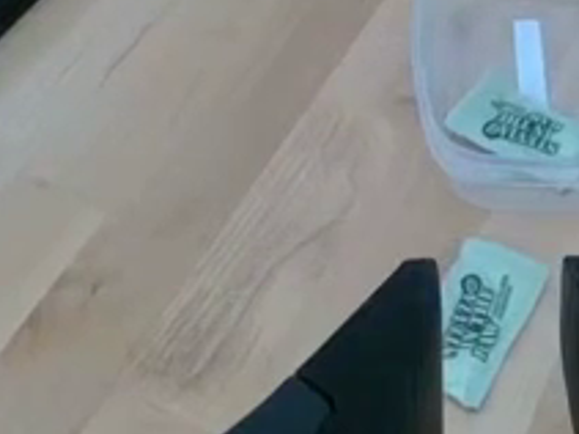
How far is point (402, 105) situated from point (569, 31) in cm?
8.4

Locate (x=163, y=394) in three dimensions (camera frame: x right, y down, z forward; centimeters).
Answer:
(-4.3, 6.2, 33.0)

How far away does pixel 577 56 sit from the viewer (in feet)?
1.222

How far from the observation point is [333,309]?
33.6 cm

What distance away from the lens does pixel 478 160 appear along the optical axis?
352 millimetres

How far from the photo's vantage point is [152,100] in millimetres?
404

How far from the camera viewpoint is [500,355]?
313 mm

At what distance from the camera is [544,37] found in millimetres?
381

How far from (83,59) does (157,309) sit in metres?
0.139

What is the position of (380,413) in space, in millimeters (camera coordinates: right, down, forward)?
(7, 15, 69)

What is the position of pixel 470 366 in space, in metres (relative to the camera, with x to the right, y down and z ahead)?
(0.064, 0.052, 0.312)

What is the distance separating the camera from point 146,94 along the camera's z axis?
0.405 meters

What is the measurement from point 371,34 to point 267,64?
5.0cm

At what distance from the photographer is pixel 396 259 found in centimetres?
34.2

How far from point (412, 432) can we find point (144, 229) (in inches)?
11.99

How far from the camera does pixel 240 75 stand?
0.402 metres
